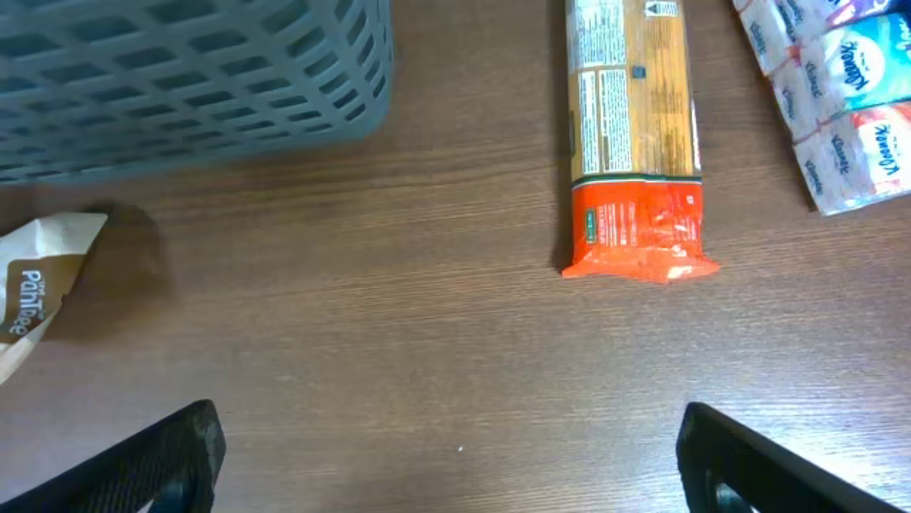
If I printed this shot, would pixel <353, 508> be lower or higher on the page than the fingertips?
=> Pixel <353, 508> is lower in the shot.
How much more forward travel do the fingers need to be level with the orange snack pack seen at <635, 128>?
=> 0.251 m along the approach axis.
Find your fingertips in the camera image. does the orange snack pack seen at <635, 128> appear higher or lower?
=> The orange snack pack seen at <635, 128> is higher in the camera image.
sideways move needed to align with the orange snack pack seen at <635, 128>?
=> Roughly 0.124 m to the right.
